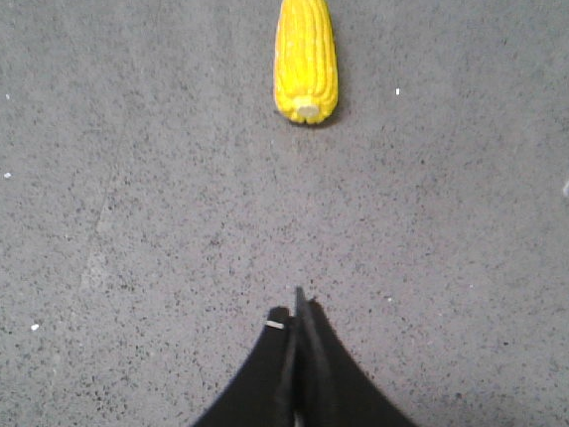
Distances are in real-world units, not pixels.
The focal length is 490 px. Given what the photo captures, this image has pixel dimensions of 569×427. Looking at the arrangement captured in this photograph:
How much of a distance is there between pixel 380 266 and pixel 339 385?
0.824 ft

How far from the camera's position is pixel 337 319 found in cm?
30.3

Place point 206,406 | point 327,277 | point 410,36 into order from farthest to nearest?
point 410,36
point 327,277
point 206,406

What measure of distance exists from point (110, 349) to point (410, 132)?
0.269 metres

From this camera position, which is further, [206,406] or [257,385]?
[206,406]

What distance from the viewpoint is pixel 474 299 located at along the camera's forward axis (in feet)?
1.015

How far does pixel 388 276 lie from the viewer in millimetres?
319

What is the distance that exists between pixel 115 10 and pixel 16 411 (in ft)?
1.250

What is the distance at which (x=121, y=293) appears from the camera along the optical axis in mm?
316

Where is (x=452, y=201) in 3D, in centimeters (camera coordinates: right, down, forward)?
(12.1, -0.9, 35.2)

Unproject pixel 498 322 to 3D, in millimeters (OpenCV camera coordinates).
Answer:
(131, 66, 300)

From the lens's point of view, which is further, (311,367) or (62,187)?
(62,187)

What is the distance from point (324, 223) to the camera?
34.3 centimetres

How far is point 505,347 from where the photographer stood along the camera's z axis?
11.49 inches

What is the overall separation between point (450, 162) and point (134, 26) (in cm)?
32.4

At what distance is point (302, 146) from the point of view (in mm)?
386

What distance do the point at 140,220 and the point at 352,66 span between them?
232 millimetres

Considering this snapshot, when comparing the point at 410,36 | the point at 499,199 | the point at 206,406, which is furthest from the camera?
the point at 410,36

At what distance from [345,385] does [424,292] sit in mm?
248

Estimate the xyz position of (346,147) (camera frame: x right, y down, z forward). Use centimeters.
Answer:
(4.9, -5.2, 38.4)

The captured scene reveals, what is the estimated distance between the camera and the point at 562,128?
0.391 meters

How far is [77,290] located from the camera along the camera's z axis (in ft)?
1.043

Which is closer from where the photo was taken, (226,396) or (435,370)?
(226,396)
